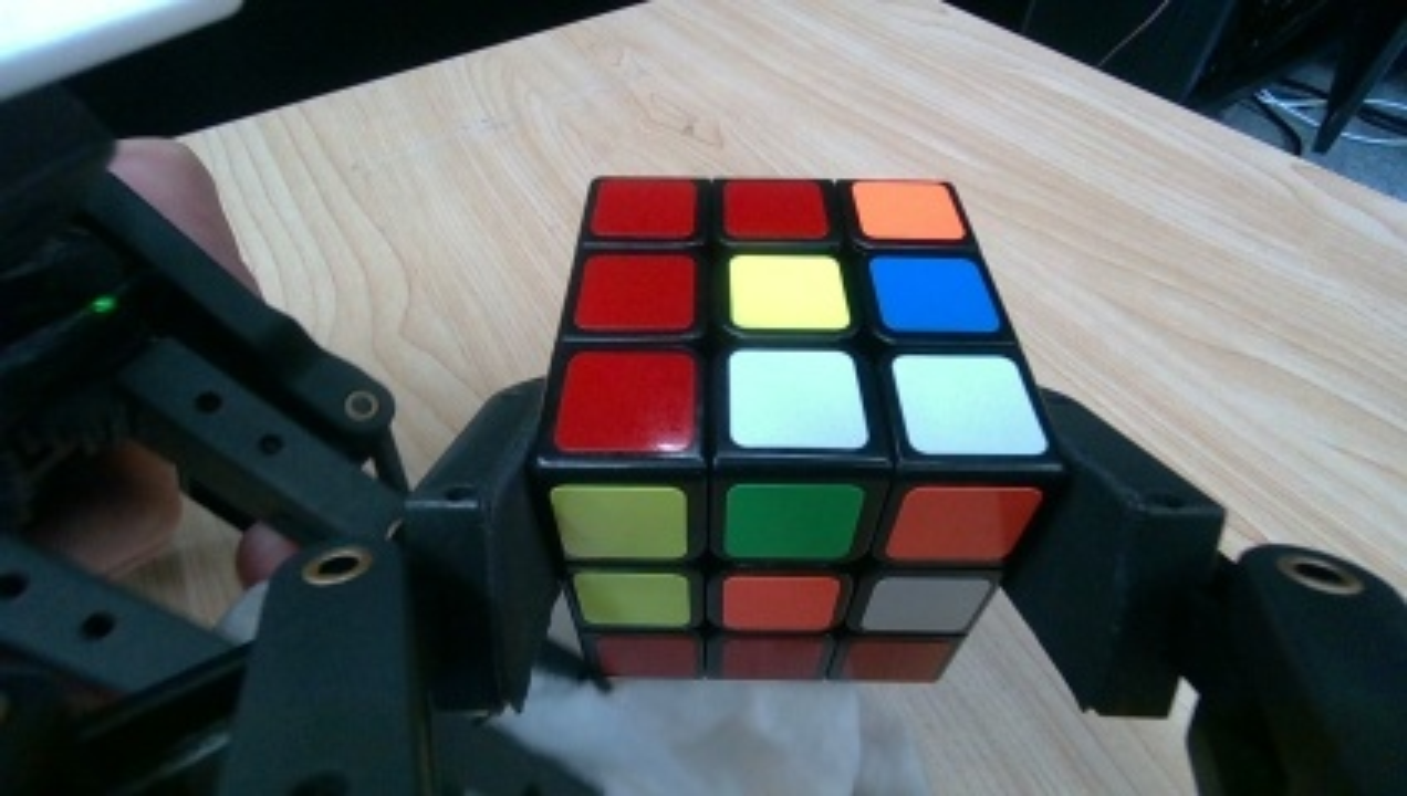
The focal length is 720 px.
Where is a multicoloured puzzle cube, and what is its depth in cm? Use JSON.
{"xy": [798, 462], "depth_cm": 6.6}
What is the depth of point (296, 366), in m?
0.110
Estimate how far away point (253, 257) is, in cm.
28.3
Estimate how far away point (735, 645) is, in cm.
9.2
